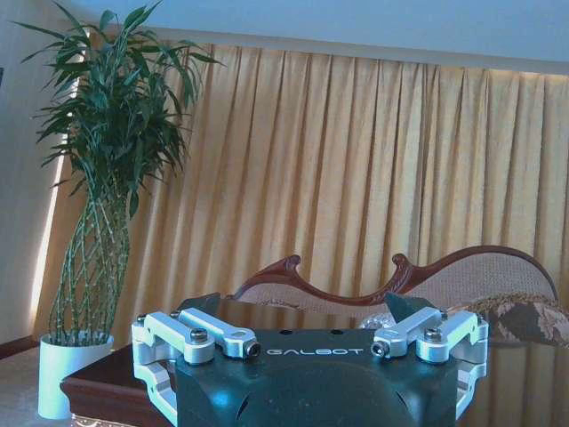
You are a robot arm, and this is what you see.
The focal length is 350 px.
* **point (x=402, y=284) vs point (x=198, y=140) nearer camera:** Point (x=402, y=284).
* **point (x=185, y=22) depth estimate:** 7.3 feet.
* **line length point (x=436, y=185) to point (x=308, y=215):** 2.9 feet.
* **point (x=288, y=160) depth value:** 8.0 feet.
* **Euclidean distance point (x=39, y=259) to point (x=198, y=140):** 4.5 feet.
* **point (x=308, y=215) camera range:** 7.9 feet.
